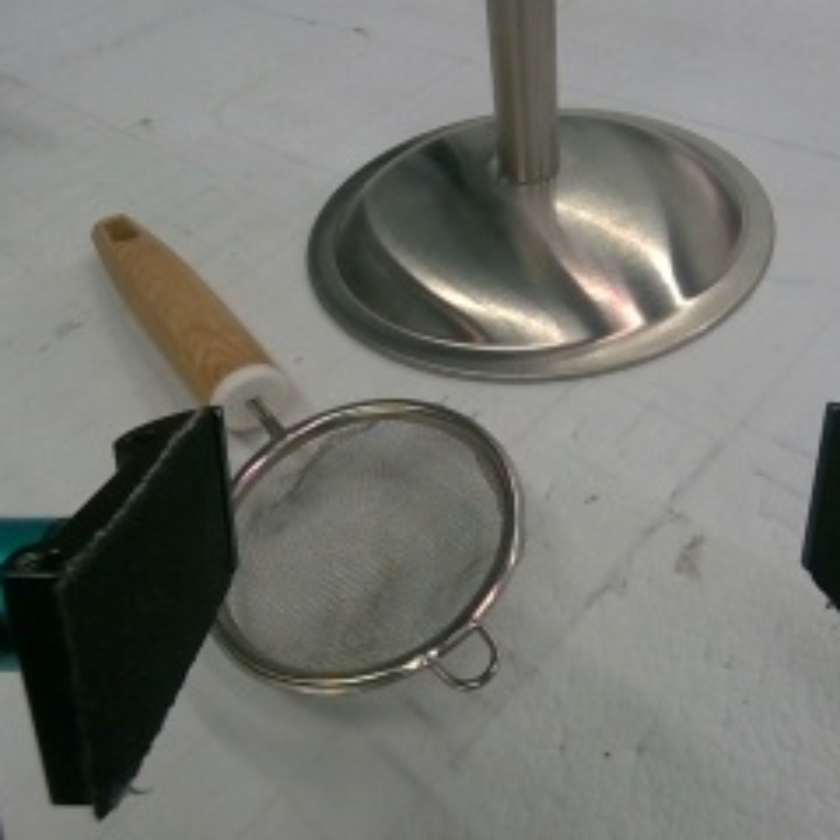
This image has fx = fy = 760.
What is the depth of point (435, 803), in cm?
13.1
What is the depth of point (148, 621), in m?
0.077
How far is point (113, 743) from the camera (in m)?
0.069
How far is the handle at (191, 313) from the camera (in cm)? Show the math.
Actual size ≈ 2.0 cm
Opposite edges: (157, 341), (215, 296)
Apparent size = sqrt((215 - 157)^2 + (341 - 296)^2) = 73 px
Distance from the camera = focal length * actual size / apparent size = 760 * 2.0 / 73 = 20.8 cm
